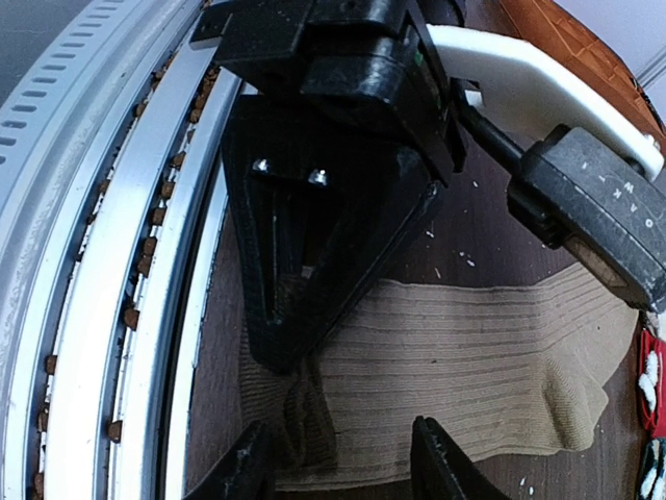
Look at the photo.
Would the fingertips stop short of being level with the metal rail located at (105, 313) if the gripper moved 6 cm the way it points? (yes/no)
no
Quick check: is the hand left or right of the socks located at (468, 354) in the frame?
left
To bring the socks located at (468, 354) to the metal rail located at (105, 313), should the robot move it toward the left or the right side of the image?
left
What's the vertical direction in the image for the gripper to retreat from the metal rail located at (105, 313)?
down
